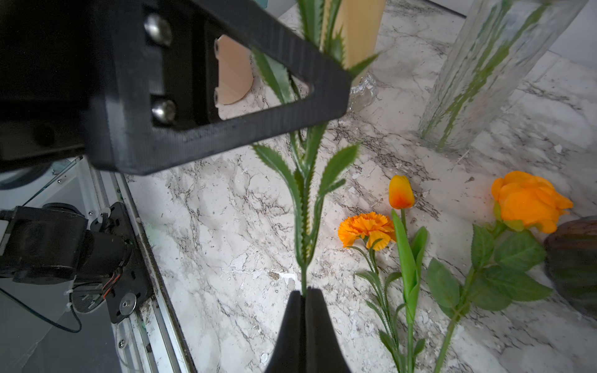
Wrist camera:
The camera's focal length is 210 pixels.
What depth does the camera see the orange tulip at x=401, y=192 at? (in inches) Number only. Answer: 10.7
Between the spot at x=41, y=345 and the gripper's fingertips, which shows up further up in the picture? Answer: the gripper's fingertips
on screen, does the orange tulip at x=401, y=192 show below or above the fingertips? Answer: above
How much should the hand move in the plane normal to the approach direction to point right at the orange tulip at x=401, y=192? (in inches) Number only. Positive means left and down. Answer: -5.1, 1.6
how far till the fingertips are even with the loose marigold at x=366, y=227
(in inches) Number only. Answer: 5.9
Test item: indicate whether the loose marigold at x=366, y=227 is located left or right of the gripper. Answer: right
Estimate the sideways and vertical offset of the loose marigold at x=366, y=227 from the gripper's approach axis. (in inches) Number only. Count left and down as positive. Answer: -3.2, 2.9
